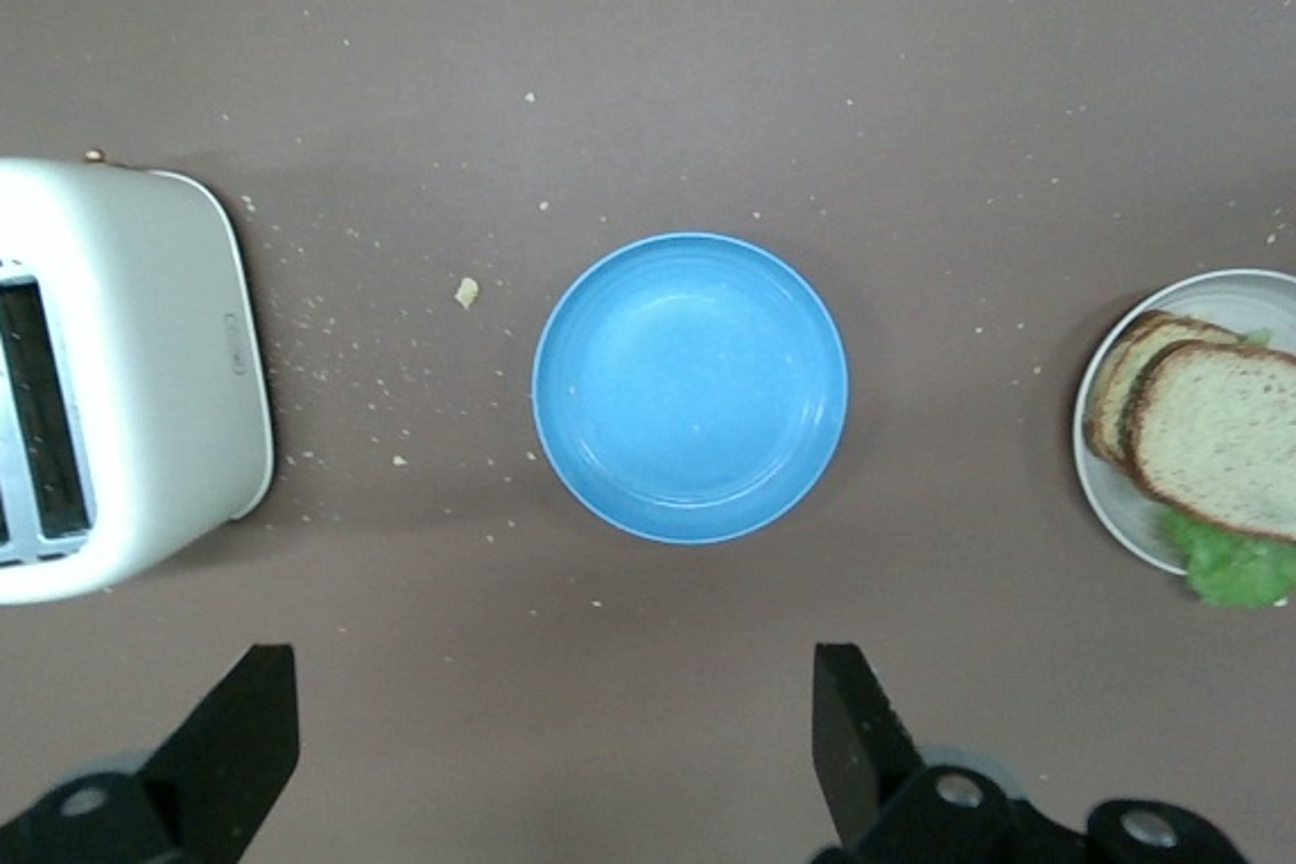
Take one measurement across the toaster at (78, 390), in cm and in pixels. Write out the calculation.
True span ≈ 21.5 cm
Edges: (78, 163), (78, 593)
Span in pixels = 593 - 163 = 430 px
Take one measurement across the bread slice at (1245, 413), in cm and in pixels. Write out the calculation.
True span ≈ 10.9 cm
Edges: (1219, 525), (1261, 349)
Span in pixels = √((1261 - 1219)² + (525 - 349)²) = 181 px
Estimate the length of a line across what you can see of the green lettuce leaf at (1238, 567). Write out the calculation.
True span ≈ 4.5 cm
Edges: (1228, 604), (1248, 536)
Span in pixels = √((1248 - 1228)² + (604 - 536)²) = 71 px
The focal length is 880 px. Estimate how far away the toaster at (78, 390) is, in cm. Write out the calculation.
Depth = focal length · true span / span in pixels = 880 · 21.5 / 430 = 44.0 cm
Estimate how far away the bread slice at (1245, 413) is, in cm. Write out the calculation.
Depth = focal length · true span / span in pixels = 880 · 10.9 / 181 = 53.0 cm
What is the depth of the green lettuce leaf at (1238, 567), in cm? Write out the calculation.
Depth = focal length · true span / span in pixels = 880 · 4.5 / 71 = 55.8 cm
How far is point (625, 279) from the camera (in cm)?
55.4
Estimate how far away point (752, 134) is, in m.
0.562
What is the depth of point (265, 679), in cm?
13.6
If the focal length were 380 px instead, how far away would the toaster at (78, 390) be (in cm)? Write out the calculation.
Depth = focal length · true span / span in pixels = 380 · 21.5 / 430 = 19.0 cm
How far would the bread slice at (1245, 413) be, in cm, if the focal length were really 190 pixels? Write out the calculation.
Depth = focal length · true span / span in pixels = 190 · 10.9 / 181 = 11.4 cm
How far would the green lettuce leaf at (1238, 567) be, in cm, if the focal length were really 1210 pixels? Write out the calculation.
Depth = focal length · true span / span in pixels = 1210 · 4.5 / 71 = 76.7 cm
